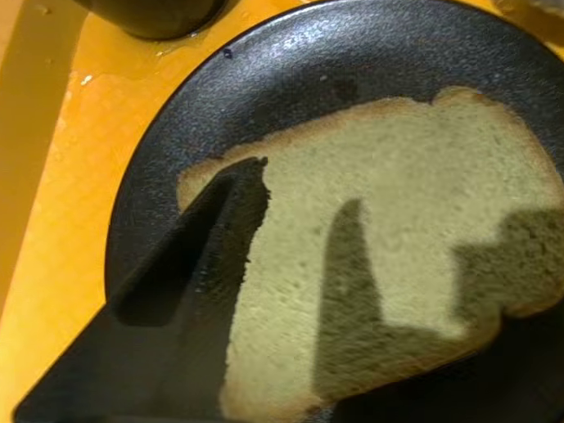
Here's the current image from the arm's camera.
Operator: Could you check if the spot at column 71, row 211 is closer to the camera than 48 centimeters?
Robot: Yes
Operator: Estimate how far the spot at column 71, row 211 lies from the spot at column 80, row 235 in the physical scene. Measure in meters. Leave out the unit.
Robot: 0.014
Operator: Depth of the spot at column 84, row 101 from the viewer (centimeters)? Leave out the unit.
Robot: 27.7
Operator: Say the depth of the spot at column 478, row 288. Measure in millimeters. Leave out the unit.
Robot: 159
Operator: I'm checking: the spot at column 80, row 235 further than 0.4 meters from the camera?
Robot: No
